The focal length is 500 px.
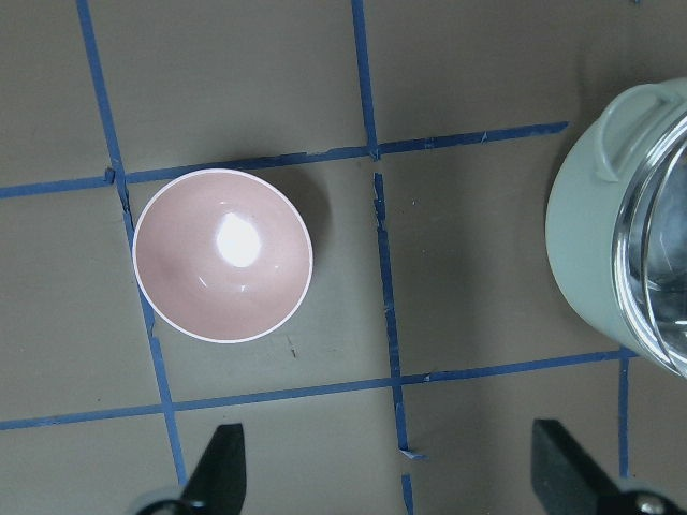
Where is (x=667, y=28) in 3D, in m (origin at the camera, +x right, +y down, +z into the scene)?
(0.288, -0.207, 0.446)

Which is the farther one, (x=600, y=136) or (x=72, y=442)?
(x=72, y=442)

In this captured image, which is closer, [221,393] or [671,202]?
[671,202]

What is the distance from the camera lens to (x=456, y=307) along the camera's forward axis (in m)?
0.498

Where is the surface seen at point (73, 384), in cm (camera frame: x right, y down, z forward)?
(-28.1, 13.1, 50.6)

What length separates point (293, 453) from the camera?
0.528 meters

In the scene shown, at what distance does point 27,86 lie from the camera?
44.4 cm

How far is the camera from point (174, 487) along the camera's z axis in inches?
20.99

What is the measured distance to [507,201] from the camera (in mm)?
477

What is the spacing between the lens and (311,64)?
446mm

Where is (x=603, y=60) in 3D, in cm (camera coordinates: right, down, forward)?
(23.3, -17.9, 45.1)

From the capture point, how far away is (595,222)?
1.250 feet

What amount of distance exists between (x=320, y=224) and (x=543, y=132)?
22.6 cm

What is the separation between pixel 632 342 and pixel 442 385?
0.193 meters

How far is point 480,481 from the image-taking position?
1.774ft

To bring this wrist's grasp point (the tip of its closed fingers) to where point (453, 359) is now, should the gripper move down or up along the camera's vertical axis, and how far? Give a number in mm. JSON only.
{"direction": "down", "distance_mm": 48}

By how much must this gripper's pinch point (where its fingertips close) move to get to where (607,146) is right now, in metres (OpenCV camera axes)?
(0.174, -0.138, 0.196)

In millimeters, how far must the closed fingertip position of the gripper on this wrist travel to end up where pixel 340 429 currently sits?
384

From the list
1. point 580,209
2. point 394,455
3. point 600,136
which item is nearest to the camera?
point 600,136

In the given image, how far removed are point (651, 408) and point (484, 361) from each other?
7.50 inches

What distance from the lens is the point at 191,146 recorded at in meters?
0.460

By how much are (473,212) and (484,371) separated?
0.546 feet

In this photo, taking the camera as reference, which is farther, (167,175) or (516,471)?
(516,471)

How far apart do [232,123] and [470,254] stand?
0.847 ft

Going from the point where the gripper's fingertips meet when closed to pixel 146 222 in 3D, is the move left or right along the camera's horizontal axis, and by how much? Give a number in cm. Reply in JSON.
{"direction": "left", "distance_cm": 17.8}

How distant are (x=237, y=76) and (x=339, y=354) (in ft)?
0.930

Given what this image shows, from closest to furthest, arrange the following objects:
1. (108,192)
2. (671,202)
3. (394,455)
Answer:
(671,202) → (108,192) → (394,455)
